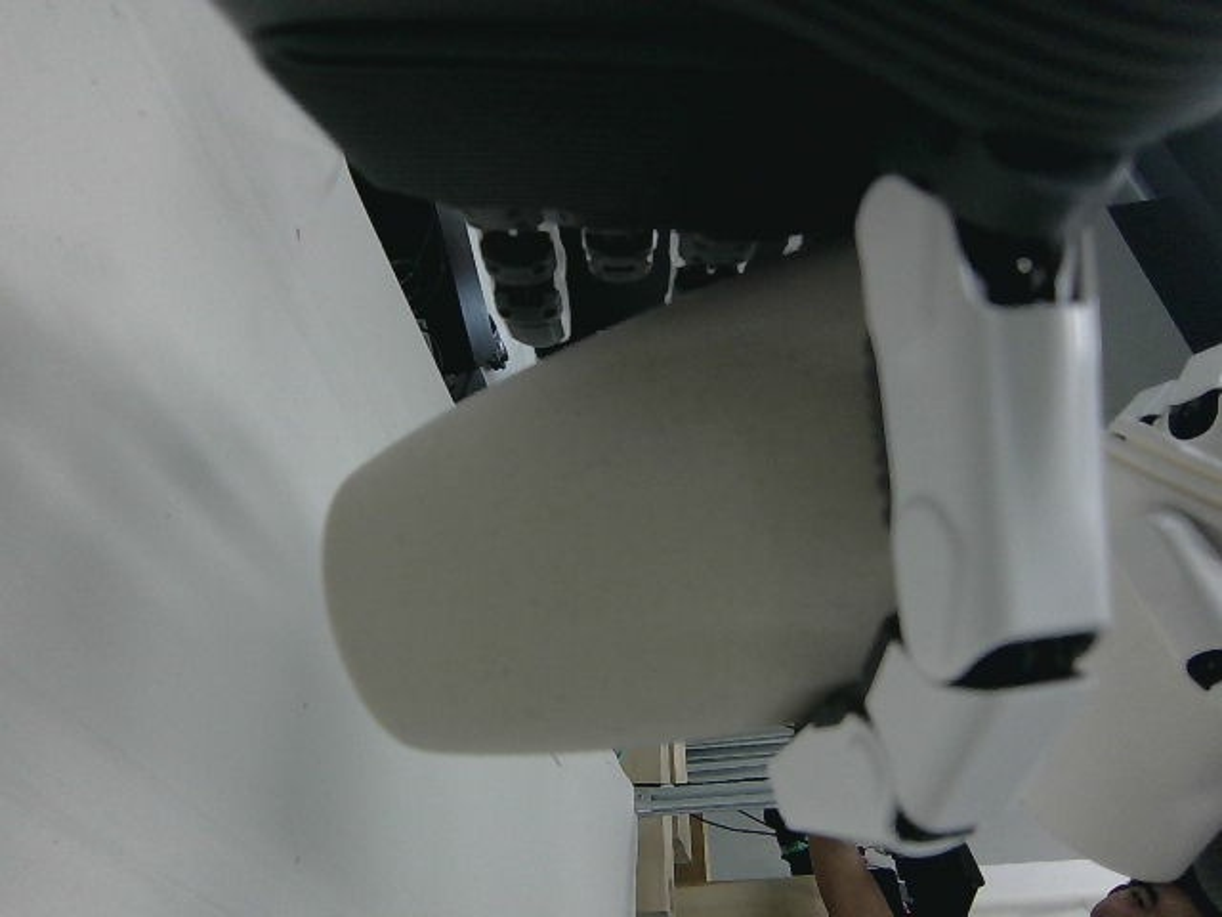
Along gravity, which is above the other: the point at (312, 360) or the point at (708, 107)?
It's the point at (708, 107).
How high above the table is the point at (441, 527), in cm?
It's 18.2 cm up.
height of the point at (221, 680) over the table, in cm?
Its height is 0.0 cm.
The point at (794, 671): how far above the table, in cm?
It's 22.7 cm up.
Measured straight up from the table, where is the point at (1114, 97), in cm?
Its height is 25.2 cm.
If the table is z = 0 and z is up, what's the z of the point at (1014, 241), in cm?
It's 24.8 cm up.
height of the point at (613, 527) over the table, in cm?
Its height is 20.7 cm.
